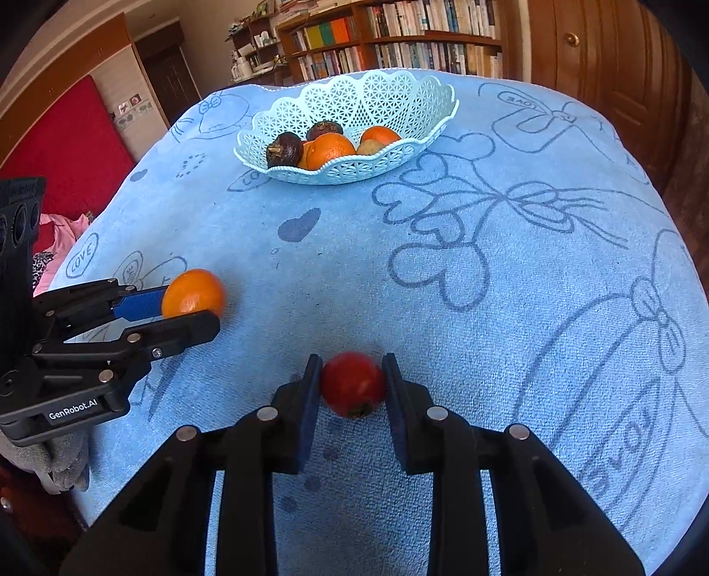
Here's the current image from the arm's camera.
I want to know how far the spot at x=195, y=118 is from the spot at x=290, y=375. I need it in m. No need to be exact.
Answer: about 0.52m
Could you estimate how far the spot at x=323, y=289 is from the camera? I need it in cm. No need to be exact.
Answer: about 16cm
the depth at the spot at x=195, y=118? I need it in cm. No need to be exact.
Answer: about 38cm
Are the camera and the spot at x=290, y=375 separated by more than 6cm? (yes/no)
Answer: yes
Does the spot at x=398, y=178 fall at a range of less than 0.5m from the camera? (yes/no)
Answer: yes
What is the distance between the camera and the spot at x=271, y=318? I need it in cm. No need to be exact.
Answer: about 16cm
